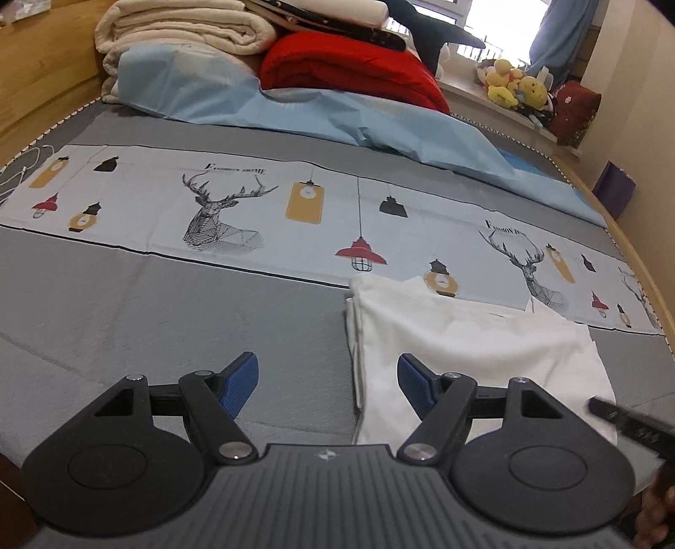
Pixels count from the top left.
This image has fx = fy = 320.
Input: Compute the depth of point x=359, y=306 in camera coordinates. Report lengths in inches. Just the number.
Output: 14.8
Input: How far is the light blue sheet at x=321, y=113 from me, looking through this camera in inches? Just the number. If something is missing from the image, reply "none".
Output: 30.2
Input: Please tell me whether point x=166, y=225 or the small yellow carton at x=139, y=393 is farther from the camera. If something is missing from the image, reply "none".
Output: none
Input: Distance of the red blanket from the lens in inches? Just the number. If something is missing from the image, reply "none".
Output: 27.7
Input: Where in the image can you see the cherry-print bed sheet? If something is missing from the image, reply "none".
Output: none
